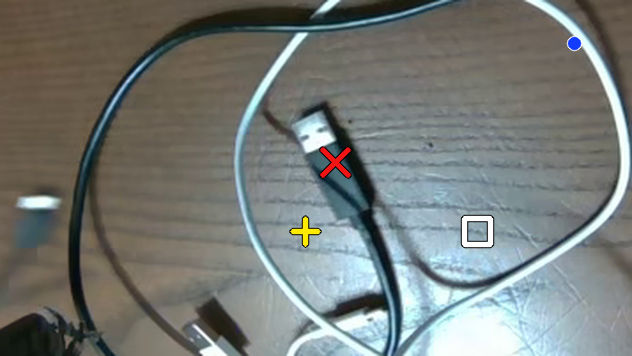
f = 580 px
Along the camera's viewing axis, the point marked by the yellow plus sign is 221mm out.
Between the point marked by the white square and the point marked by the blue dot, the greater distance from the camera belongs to the point marked by the white square.
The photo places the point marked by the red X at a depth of 202mm.
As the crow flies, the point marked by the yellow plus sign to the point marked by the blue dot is 115mm.
